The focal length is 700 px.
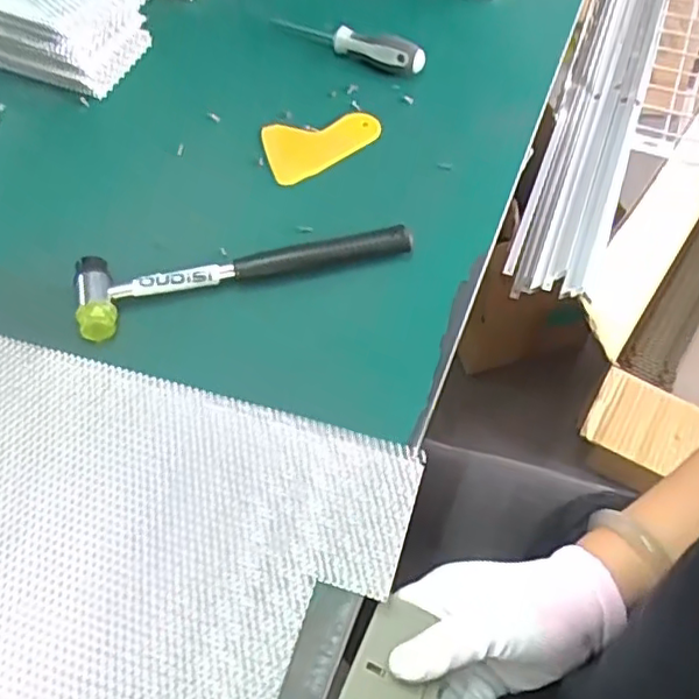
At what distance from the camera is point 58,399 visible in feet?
1.489

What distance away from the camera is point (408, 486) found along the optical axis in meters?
0.427

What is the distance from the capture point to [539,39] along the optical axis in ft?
2.473

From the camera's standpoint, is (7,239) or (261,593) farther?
(7,239)

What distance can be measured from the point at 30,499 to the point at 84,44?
0.388 meters

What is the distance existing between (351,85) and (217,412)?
349mm

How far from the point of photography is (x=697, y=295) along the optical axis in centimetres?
122.4

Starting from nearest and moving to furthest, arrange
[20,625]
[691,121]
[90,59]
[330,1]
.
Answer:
[20,625]
[90,59]
[330,1]
[691,121]

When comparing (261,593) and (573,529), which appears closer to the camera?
(261,593)

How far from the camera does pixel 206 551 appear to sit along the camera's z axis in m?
0.405

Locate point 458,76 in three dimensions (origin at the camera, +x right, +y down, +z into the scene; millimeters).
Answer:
(105, -265, 676)

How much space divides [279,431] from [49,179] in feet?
1.061

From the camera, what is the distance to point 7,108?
61.2 centimetres

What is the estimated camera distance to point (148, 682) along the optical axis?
36.9cm

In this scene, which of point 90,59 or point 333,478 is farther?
point 90,59

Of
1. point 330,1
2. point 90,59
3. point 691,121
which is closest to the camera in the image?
point 90,59

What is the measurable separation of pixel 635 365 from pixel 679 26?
50.9 cm

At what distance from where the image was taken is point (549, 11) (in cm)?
76.1

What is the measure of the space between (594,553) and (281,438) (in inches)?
7.89

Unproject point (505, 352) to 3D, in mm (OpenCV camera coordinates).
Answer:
(295, 6, 1322)

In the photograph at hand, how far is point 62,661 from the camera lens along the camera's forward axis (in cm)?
37.5

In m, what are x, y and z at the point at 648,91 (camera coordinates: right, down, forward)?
(0.423, -0.365, 0.988)

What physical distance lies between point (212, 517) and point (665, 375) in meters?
0.865
